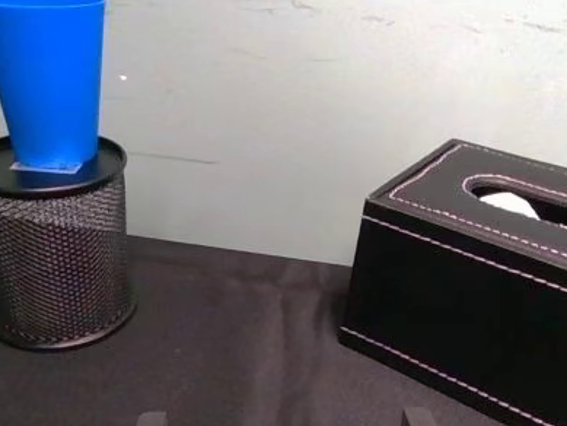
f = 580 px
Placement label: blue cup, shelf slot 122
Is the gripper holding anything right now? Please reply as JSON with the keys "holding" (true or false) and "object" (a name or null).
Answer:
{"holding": false, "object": null}
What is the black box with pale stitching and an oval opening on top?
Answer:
A tissue box
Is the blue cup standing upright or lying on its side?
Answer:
Standing upright
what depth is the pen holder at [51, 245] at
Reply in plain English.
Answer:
Along the camera's viewing axis, the pen holder at [51, 245] is 0.277 m out.
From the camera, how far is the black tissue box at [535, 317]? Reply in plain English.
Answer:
The depth of the black tissue box at [535, 317] is 0.264 m.
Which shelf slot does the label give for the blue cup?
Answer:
The label gives shelf slot 122 for the blue cup.
